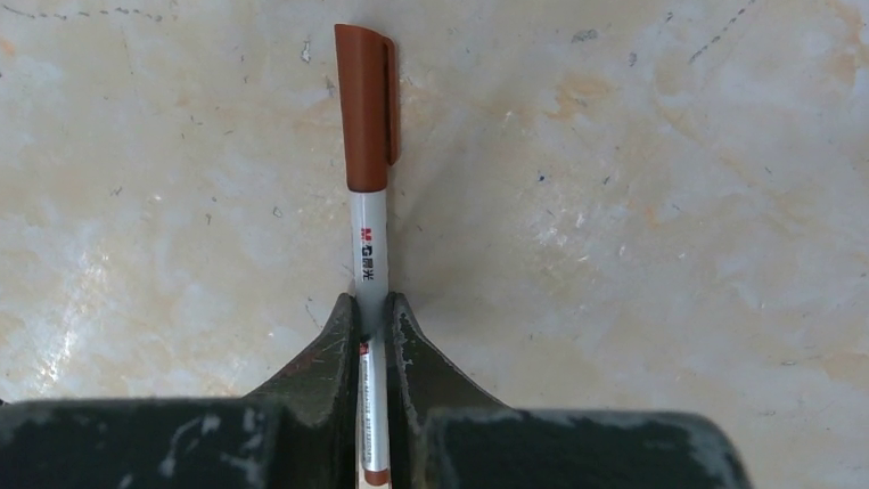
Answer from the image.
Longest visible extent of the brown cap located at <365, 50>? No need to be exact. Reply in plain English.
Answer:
Somewhere around 41 mm.
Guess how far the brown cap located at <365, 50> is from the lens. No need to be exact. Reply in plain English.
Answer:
The camera is 122 mm from the brown cap located at <365, 50>.
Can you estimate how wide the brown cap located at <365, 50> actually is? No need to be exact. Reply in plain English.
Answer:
My estimate is 15 mm.
